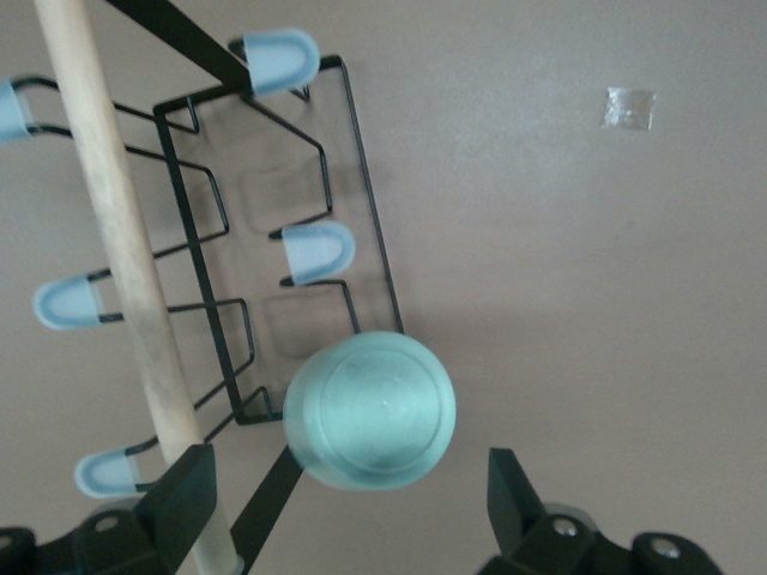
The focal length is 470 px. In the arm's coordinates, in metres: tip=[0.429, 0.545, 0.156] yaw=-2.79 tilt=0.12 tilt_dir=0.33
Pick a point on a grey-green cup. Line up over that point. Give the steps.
Grey-green cup: pixel (368, 411)
Going straight down, the gripper lands at: (372, 414)
Offset right in the image ≈ -0.002 m
Offset up in the image ≈ 0.002 m
Image right, in the arm's axes = (cos(yaw), sin(yaw)) = (cos(-2.79), sin(-2.79)) = (-0.939, -0.344)
Image up, in the arm's axes = (-sin(yaw), cos(yaw)) = (0.344, -0.939)
Move = offset right × image right + offset up × image up = -0.002 × (-0.939, -0.344) + 0.002 × (0.344, -0.939) = (0.003, -0.001) m
New position = tip + move = (0.429, 0.545) + (0.003, -0.001) = (0.432, 0.544) m
Length of the move = √(0.003² + (-0.001)²) = 0.003 m
Lined up before the move (within 0.02 m)? 0.003 < 0.02, so yes
